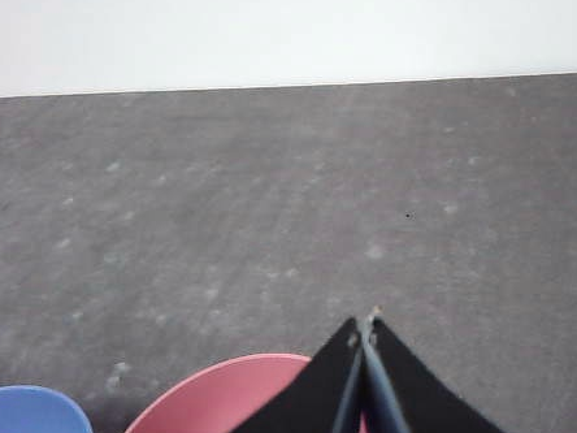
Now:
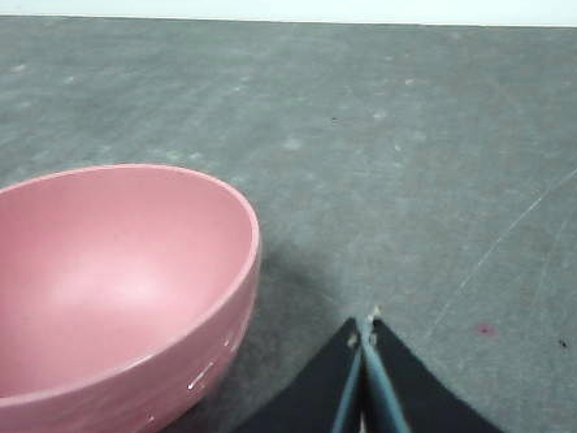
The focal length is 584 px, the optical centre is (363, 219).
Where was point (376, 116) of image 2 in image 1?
[447, 209]
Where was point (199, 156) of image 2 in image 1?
[295, 273]
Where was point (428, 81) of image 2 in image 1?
[491, 158]
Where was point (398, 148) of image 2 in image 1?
[473, 252]
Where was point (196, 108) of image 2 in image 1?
[281, 210]
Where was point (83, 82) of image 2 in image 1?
[175, 183]
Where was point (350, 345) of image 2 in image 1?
on the gripper
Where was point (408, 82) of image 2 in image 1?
[472, 161]
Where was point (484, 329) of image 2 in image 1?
out of view
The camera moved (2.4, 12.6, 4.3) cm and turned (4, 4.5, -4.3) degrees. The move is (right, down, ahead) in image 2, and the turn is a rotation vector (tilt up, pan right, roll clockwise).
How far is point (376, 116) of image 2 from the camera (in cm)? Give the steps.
Same point in image 1: (447, 209)
Lens distortion: small
Without the rotation = (447, 209) rotated by (-4, -4.5, 4.3) degrees = (400, 254)
Disparity in y = 254 - 116 = 138 px
Pixels from centre = 254 - 219 = 35 px
Depth = (focal length * move down - pixels from centre * move ahead) / disparity = (584 * 12.6 - 35 * 4.3) / 138 = (7358.4 - 150.5) / 138 = 7207.9 / 138 = 52.2 cm
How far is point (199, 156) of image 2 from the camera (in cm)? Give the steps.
Same point in image 1: (295, 273)
Lens distortion: small
Without the rotation = (295, 273) rotated by (-4, -4.5, 4.3) degrees = (242, 308)
Disparity in y = 308 - 156 = 152 px
Pixels from centre = 308 - 219 = 89 px
Depth = (focal length * move down - pixels from centre * move ahead) / disparity = (584 * 12.6 - 89 * 4.3) / 152 = (7358.4 - 382.7) / 152 = 6975.7 / 152 = 45.9 cm
